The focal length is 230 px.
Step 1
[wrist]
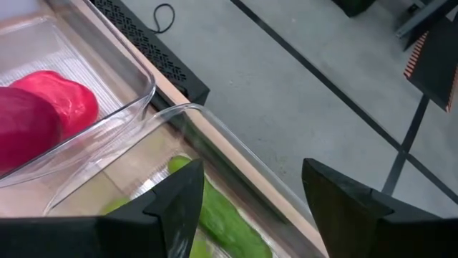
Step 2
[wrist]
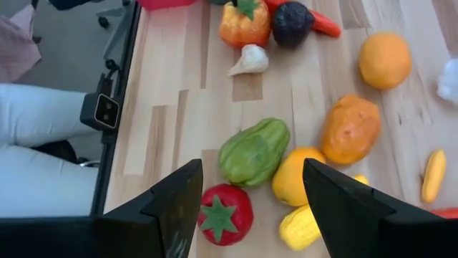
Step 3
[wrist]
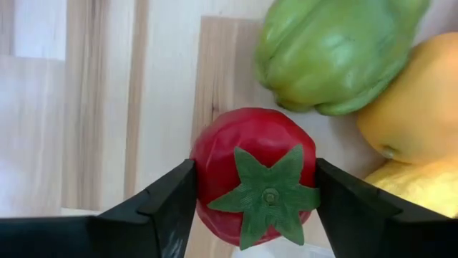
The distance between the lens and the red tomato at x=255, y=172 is 9.2 centimetres.
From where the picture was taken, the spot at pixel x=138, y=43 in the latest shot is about 15.0 centimetres away.
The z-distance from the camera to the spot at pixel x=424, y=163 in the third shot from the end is 168.4 centimetres.
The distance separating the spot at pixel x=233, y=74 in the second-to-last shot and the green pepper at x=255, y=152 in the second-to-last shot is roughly 15.1 centimetres.
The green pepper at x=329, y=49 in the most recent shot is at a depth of 9.4 centimetres.
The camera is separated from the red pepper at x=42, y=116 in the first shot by 17.2 centimetres.
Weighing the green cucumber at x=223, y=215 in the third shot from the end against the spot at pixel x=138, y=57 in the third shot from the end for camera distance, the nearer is the green cucumber at x=223, y=215 in the third shot from the end.
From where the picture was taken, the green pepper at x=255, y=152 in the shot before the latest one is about 26.9 centimetres away.
